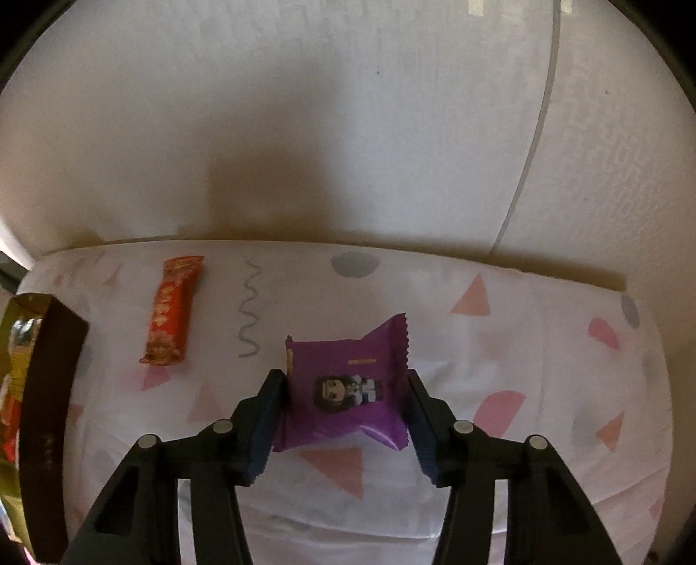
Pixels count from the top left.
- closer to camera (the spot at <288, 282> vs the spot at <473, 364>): spot at <473, 364>
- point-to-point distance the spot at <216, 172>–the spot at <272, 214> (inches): 2
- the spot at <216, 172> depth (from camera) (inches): 6
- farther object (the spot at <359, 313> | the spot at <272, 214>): spot at <272, 214>
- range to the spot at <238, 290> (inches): 7
